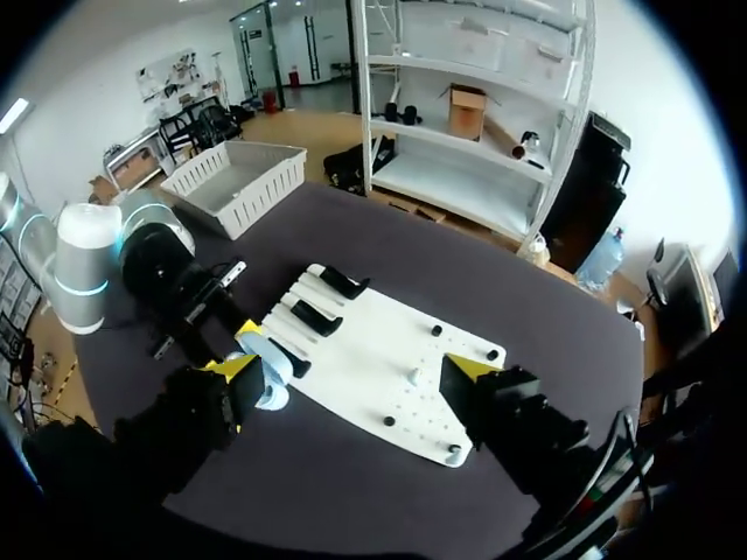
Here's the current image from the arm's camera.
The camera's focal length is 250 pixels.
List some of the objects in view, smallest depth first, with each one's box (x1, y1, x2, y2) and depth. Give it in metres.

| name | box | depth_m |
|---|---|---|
| white pegboard | [263, 265, 505, 467] | 0.262 |
| white plastic basket | [162, 141, 306, 240] | 0.539 |
| cardboard box | [449, 84, 487, 141] | 0.923 |
| white metal shelf | [371, 118, 552, 184] | 1.149 |
| white metal shelf | [372, 154, 532, 242] | 1.378 |
| cardboard box | [416, 204, 447, 223] | 1.527 |
| black backpack | [323, 136, 396, 196] | 1.671 |
| black office chair | [198, 105, 242, 147] | 1.951 |
| black office chair | [159, 116, 205, 163] | 2.122 |

